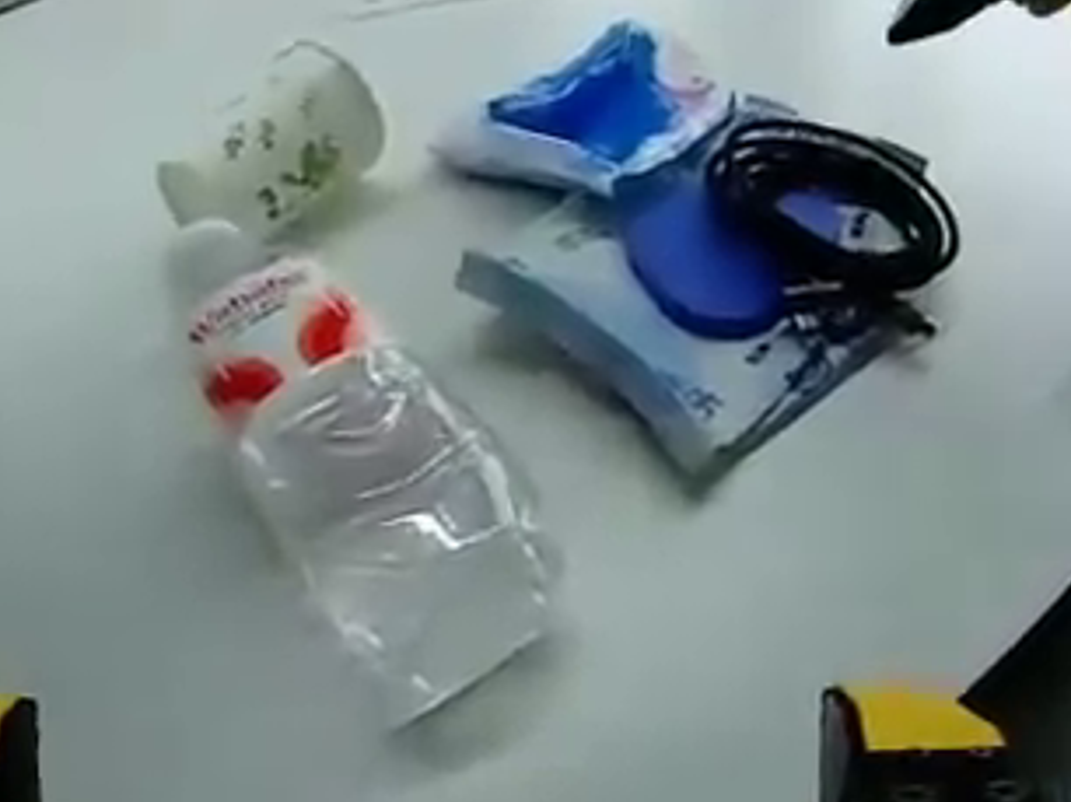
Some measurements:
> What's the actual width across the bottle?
~50mm.
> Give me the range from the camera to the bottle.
~161mm.
